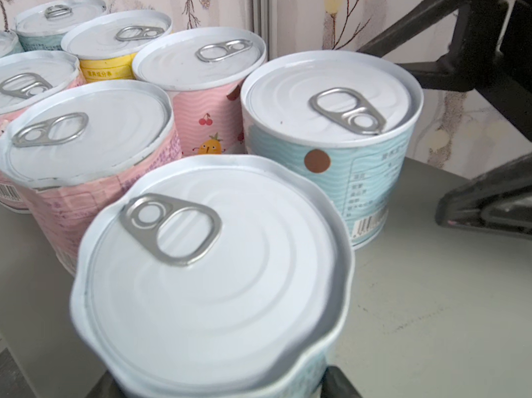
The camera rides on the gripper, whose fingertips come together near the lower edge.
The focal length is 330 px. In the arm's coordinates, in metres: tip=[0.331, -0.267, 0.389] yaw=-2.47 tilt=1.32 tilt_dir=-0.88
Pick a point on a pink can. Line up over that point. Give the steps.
Pink can: pixel (198, 62)
Spot straight below the gripper: (221, 379)
Error right in the picture: about -0.009 m
Error up in the picture: about 0.141 m
Picture right, in the arm's axes = (cos(yaw), sin(yaw)) = (cos(-2.47), sin(-2.47)) = (-0.783, -0.622)
Picture up, in the arm's axes = (-sin(yaw), cos(yaw)) = (0.622, -0.783)
Move = error right * picture right + error up * picture up = -0.009 * (-0.783, -0.622) + 0.141 * (0.622, -0.783) = (0.095, -0.105) m
New position = tip + move = (0.331, -0.267) + (0.095, -0.105) = (0.426, -0.372) m
Distance to move = sqrt(0.095^2 + (-0.105)^2) = 0.142 m
Already lined up (within 0.02 m)? 0.142 >= 0.02, so no
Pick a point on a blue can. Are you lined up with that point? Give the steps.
Blue can: pixel (331, 106)
Spot straight below the gripper: (221, 379)
Error right in the picture: about 0.049 m
Error up in the picture: about 0.086 m
Picture right, in the arm's axes = (cos(yaw), sin(yaw)) = (cos(-2.47), sin(-2.47)) = (-0.783, -0.622)
Picture up, in the arm's axes = (-sin(yaw), cos(yaw)) = (0.622, -0.783)
Move = error right * picture right + error up * picture up = 0.049 * (-0.783, -0.622) + 0.086 * (0.622, -0.783) = (0.015, -0.098) m
New position = tip + move = (0.331, -0.267) + (0.015, -0.098) = (0.346, -0.365) m
Distance to move = sqrt(0.015^2 + (-0.098)^2) = 0.099 m
Lined up (within 0.02 m)? 0.099 >= 0.02, so no
